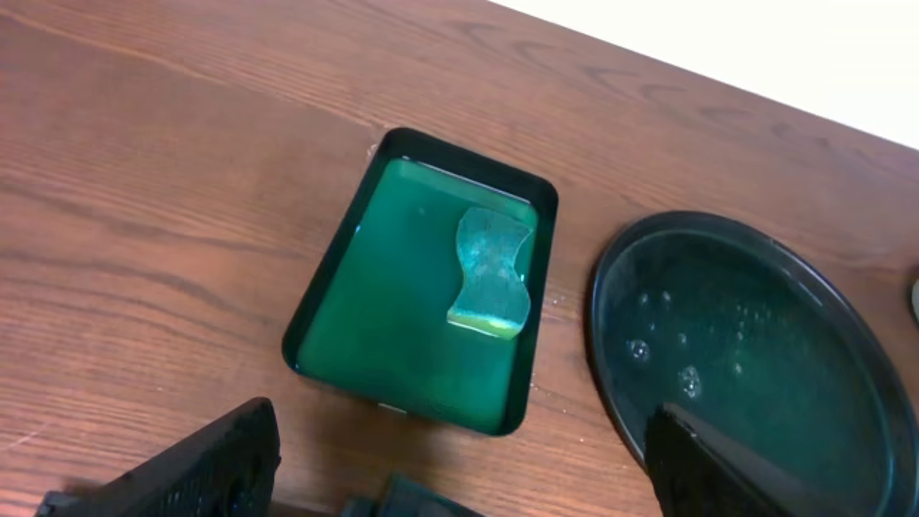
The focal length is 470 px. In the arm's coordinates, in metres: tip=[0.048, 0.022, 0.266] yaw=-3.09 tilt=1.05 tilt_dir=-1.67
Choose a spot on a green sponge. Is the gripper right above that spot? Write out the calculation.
Green sponge: at (490, 309)
Spot straight below the gripper: below the image
Gap right in the image ~ 0.089 m
Gap up in the image ~ 0.158 m
Image right, in the arm's axes = (cos(yaw), sin(yaw)) = (cos(-3.09), sin(-3.09)) = (-0.999, -0.052)
Image up, in the arm's axes = (-sin(yaw), cos(yaw)) = (0.052, -0.999)
Move = gap right * image right + gap up * image up = 0.089 * (-0.999, -0.052) + 0.158 * (0.052, -0.999) = (-0.081, -0.162) m
Goal = tip + move = (0.048, 0.022) + (-0.081, -0.162) = (-0.033, -0.140) m
Distance to move = sqrt((-0.081)**2 + (-0.162)**2) = 0.181 m
Lined up (within 0.02 m)? 0.181 >= 0.02, so no
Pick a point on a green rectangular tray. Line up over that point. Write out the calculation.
Green rectangular tray: at (375, 343)
Spot straight below the gripper: below the image
Gap right in the image ~ 0.000 m
Gap up in the image ~ 0.127 m
Image right, in the arm's axes = (cos(yaw), sin(yaw)) = (cos(-3.09), sin(-3.09)) = (-0.999, -0.052)
Image up, in the arm's axes = (-sin(yaw), cos(yaw)) = (0.052, -0.999)
Move = gap right * image right + gap up * image up = 0.000 * (-0.999, -0.052) + 0.127 * (0.052, -0.999) = (0.007, -0.127) m
Goal = tip + move = (0.048, 0.022) + (0.007, -0.127) = (0.055, -0.105) m
Distance to move = sqrt(0.007**2 + (-0.127)**2) = 0.127 m
Lined up already (within 0.02 m)? 0.127 >= 0.02, so no
